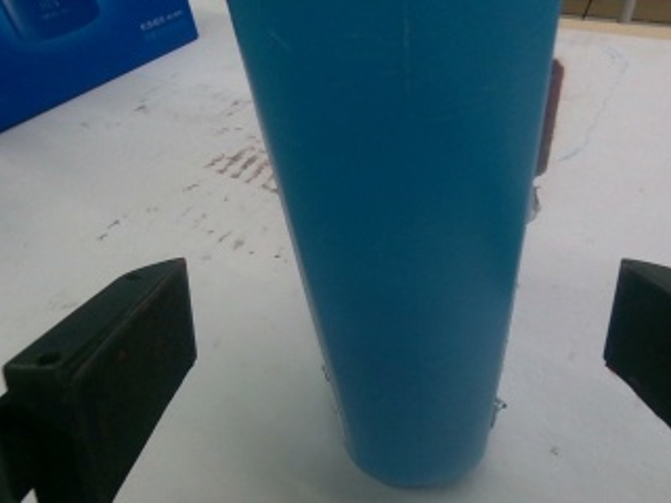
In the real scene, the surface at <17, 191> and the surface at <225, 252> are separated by 19.5 cm, point to point.
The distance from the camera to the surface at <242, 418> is 19.0 cm.
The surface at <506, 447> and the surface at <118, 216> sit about 26.6 cm from each other.
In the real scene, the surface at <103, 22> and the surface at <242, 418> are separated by 44.5 cm, point to point.
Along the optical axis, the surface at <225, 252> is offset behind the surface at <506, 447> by 9.9 cm.
